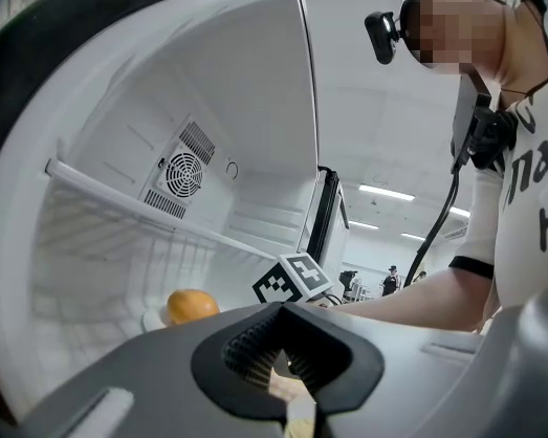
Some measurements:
1. what depth is pixel (276,230) at
Answer in inches. Round it.
15
2. farther from camera: pixel (401,188) than the fan vent? (Y/N)
Y.
